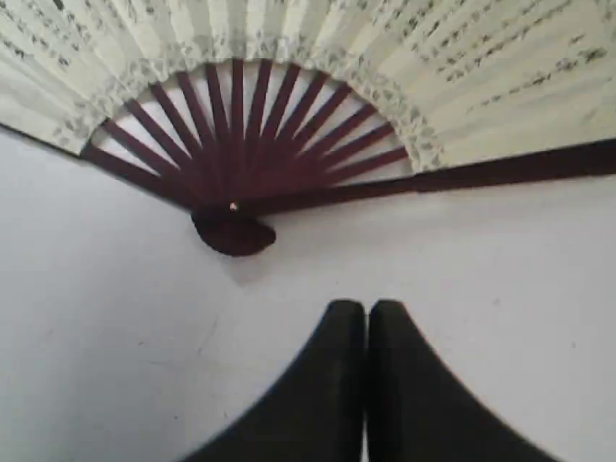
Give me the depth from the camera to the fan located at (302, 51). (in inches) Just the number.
17.6
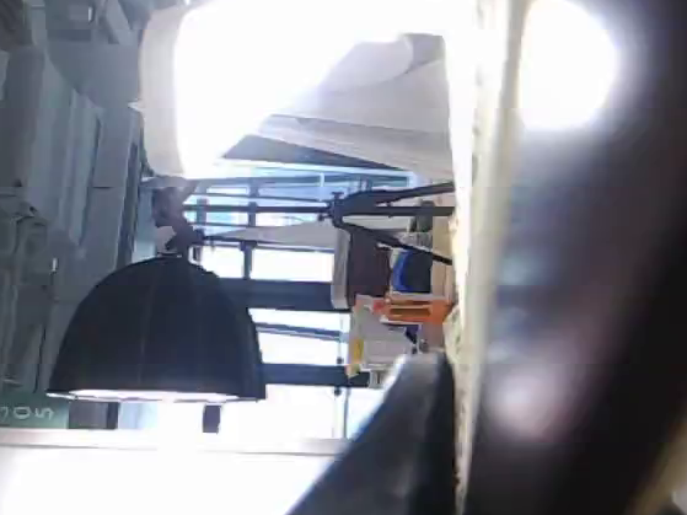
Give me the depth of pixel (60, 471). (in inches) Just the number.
169.1
